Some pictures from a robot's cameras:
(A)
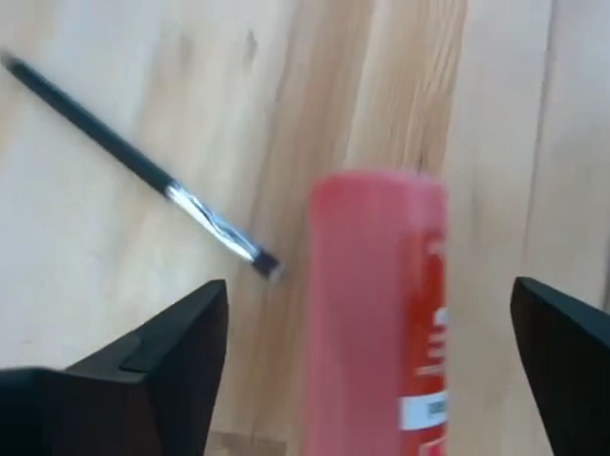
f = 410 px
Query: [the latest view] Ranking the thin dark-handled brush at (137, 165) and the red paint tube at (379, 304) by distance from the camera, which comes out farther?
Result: I think the thin dark-handled brush.
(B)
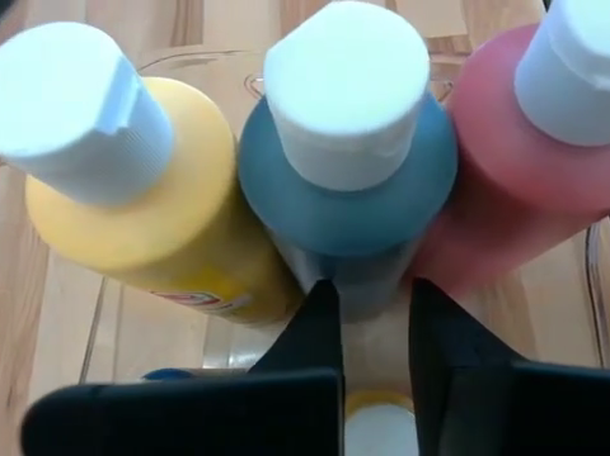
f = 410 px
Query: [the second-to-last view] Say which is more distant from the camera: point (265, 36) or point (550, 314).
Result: Point (265, 36) is the more distant one.
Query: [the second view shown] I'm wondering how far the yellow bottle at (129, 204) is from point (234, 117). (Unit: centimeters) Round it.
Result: The distance is about 19 centimeters.
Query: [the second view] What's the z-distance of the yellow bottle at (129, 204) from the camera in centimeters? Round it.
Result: I'd estimate 9 centimeters.
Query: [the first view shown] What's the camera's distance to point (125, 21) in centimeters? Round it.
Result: Around 18 centimeters.
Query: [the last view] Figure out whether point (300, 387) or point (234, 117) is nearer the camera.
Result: Point (300, 387) is closer.
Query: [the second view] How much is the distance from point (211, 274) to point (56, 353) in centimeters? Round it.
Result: Roughly 17 centimeters in a straight line.
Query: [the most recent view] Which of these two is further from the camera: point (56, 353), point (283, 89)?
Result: Looks like point (56, 353).
